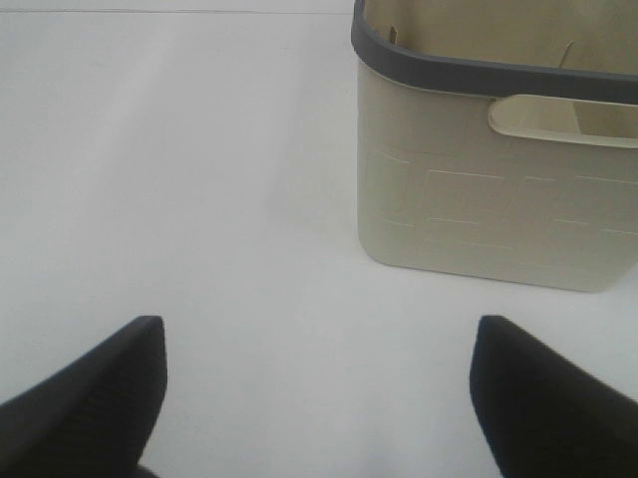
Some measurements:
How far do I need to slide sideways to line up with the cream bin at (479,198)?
11.0 centimeters to the right

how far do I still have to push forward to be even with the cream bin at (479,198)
20.6 centimeters

